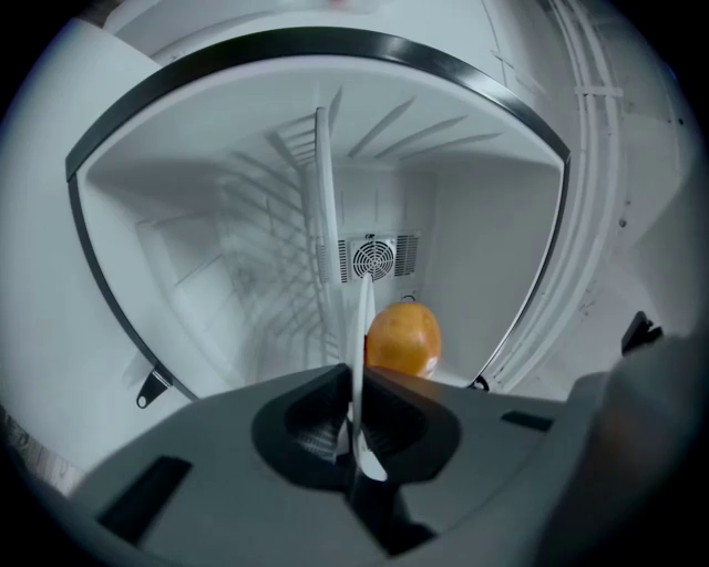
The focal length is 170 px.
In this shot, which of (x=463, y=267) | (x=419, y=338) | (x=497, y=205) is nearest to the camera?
(x=419, y=338)

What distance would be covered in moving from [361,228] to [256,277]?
210 mm

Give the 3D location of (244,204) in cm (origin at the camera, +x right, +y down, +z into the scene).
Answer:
(-17.3, -12.6, 21.9)

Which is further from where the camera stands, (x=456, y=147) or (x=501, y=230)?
(x=501, y=230)

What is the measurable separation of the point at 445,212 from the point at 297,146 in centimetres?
26.2

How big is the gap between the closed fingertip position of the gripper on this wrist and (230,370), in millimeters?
216

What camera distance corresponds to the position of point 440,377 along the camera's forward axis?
0.27 meters

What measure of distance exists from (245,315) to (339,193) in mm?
269

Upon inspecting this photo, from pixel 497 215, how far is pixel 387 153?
169 mm

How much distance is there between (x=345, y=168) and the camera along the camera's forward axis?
0.749 ft

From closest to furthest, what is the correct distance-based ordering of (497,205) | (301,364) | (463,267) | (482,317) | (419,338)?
1. (419,338)
2. (497,205)
3. (482,317)
4. (463,267)
5. (301,364)

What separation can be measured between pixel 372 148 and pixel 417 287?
0.29 metres

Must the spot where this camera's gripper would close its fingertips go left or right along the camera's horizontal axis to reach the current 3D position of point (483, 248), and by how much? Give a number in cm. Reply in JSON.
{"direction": "right", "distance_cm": 18.4}

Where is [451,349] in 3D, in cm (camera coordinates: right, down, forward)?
(19.7, 13.3, 30.1)

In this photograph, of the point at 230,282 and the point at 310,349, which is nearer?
the point at 230,282

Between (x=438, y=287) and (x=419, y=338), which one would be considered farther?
(x=438, y=287)

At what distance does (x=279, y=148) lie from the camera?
130 mm

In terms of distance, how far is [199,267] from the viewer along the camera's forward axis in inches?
6.48

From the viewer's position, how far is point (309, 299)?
33.0cm

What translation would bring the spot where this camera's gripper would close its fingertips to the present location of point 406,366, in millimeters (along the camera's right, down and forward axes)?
(30, 6, 3)

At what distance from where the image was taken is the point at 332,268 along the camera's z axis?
130mm

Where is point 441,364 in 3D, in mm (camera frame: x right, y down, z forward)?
(174, 161, 294)

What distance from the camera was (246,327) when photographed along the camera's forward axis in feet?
0.88

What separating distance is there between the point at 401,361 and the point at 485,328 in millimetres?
207

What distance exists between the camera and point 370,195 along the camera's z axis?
25.8 cm

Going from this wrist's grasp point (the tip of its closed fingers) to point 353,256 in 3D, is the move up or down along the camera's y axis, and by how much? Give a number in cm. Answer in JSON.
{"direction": "up", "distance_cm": 10.5}

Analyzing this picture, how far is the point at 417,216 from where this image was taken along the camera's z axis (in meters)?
0.29
